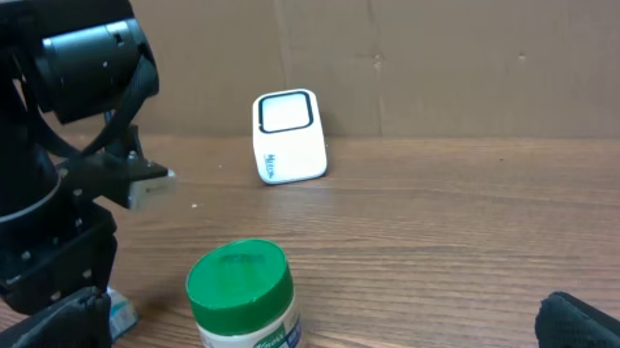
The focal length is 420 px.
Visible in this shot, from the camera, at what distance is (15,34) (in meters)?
0.223

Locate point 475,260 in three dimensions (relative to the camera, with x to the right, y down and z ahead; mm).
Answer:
(148, 77, 371)

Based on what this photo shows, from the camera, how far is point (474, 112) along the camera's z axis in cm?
57.8

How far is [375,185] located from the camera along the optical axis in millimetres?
518

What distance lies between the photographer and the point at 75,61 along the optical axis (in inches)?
9.16

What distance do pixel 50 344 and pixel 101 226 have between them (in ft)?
0.699

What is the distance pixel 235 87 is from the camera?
0.710m

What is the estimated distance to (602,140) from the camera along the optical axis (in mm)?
528

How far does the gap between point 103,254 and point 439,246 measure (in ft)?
0.917

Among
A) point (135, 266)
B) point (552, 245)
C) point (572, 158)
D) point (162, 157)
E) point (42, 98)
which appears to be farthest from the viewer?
point (162, 157)

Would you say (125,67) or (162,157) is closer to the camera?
(125,67)

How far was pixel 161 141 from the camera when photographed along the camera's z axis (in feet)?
2.568

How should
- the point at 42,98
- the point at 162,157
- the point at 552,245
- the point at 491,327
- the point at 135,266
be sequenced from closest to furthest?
the point at 42,98, the point at 491,327, the point at 552,245, the point at 135,266, the point at 162,157

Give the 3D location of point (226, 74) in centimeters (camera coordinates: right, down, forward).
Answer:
(-13.7, -16.5, 70.5)

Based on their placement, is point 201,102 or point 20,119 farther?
point 201,102

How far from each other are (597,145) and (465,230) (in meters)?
0.257

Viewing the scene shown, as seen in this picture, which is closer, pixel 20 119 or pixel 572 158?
pixel 20 119

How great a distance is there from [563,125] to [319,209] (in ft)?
1.142

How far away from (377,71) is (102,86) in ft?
1.414

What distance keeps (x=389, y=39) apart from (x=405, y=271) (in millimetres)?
342

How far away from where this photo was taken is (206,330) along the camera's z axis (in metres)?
0.264

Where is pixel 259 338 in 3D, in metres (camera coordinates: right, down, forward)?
(-0.030, 0.097, 0.257)

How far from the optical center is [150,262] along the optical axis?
1.470 feet
